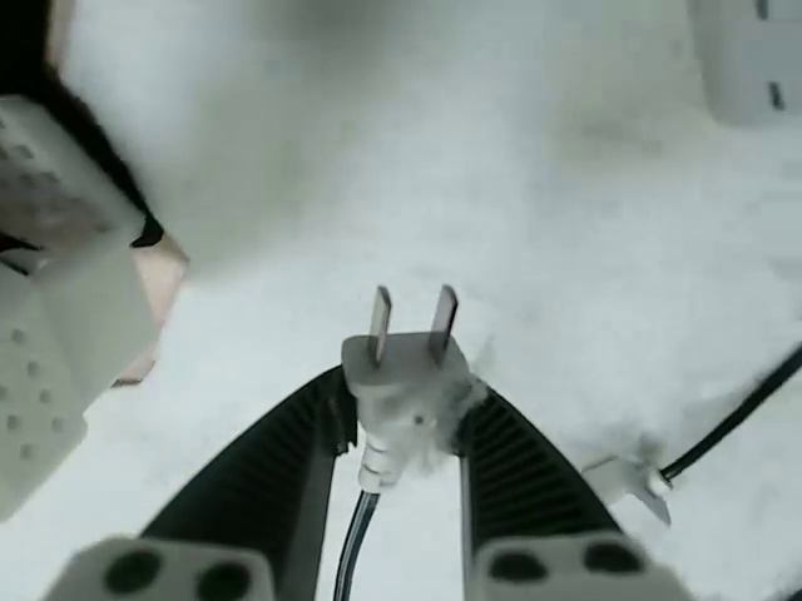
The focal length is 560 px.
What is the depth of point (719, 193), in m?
0.181
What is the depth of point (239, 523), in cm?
8.4
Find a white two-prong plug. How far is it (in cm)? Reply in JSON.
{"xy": [414, 385], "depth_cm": 11.9}
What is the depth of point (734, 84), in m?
0.165
